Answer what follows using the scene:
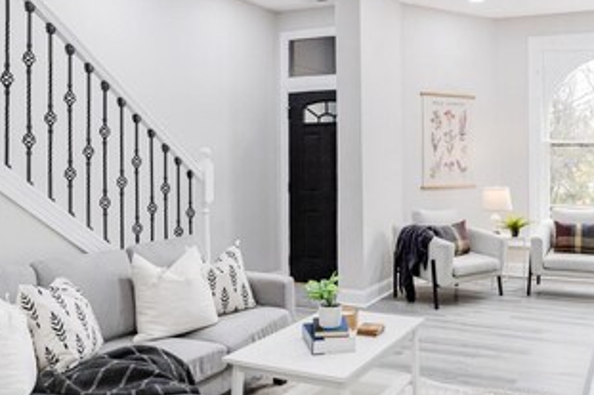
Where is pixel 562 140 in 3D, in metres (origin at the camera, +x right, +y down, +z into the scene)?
(2.98, -0.64, 6.60)

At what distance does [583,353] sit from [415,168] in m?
2.76

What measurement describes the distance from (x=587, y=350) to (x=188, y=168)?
123 inches

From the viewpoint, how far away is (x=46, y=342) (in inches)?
106

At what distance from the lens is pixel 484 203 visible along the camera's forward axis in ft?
21.1

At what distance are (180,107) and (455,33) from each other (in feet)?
10.2

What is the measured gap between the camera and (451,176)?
6.61 m

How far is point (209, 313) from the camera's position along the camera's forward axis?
11.3 feet

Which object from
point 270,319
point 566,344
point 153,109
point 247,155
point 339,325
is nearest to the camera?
point 339,325

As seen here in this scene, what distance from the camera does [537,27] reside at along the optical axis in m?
6.57

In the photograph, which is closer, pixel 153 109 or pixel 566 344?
pixel 566 344

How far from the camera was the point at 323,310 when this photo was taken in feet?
9.26

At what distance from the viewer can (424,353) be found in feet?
13.8

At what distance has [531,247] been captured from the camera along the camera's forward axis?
565cm

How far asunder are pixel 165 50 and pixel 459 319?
331cm

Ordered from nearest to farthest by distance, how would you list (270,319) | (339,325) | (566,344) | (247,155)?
(339,325)
(270,319)
(566,344)
(247,155)

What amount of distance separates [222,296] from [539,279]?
3.45m

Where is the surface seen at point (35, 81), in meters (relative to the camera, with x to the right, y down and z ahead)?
(-1.69, -0.77, 4.33)

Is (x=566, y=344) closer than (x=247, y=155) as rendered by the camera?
Yes

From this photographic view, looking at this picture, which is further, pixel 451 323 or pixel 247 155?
pixel 247 155

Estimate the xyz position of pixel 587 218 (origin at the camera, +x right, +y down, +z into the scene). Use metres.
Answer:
(2.84, 0.21, 5.76)

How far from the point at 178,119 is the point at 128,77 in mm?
602

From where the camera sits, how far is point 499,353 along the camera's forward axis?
413 cm
